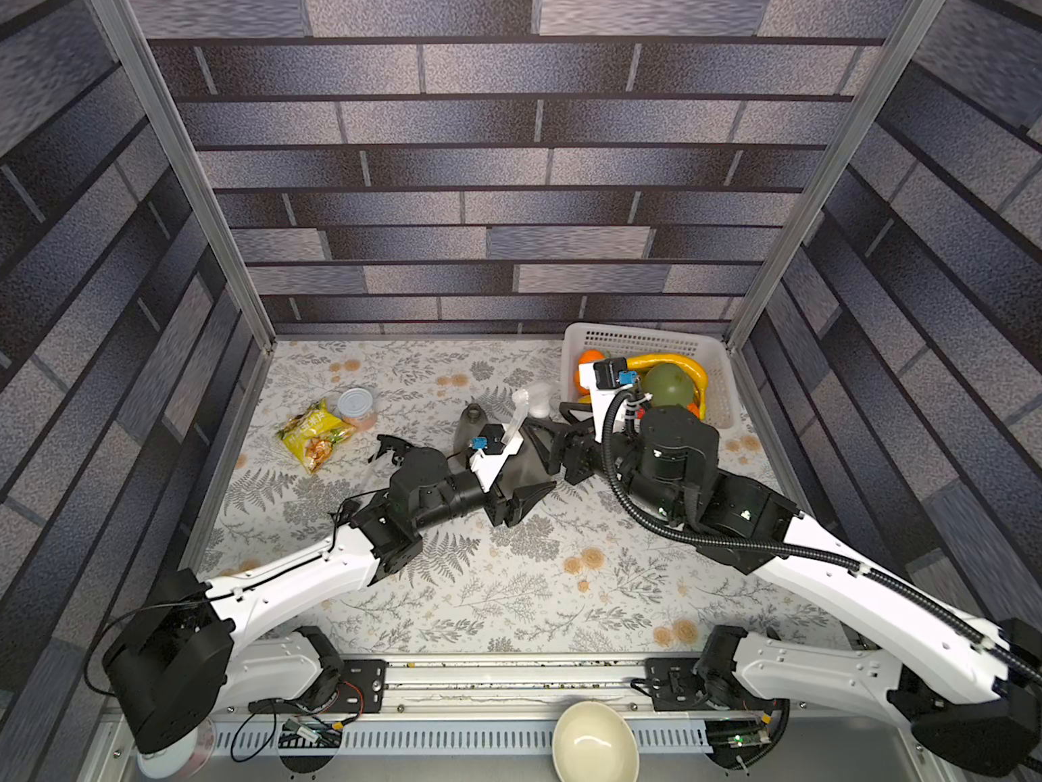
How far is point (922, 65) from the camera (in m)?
0.745
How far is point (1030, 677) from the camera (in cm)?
38.3
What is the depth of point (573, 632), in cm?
80.8
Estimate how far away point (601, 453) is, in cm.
55.6
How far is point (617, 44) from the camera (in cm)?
79.7
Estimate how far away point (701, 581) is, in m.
0.859
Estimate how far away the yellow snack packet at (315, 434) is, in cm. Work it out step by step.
Actual size ≈ 11.0 cm
Edge pixels: (294, 452), (336, 415)
Apparent size = sqrt((336 - 294)^2 + (452 - 415)^2) = 56 px
Focal length ≈ 490 px
Depth = focal length * actual size / apparent size = 490 * 11.0 / 56 = 96.2 cm
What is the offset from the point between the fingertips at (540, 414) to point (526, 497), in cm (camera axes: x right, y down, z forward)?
-1.9, 10.9, -0.2
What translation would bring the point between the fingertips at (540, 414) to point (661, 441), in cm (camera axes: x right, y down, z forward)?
8.9, 1.3, -18.7
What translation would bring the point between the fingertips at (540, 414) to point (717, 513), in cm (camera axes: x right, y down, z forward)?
14.8, 8.4, -17.4
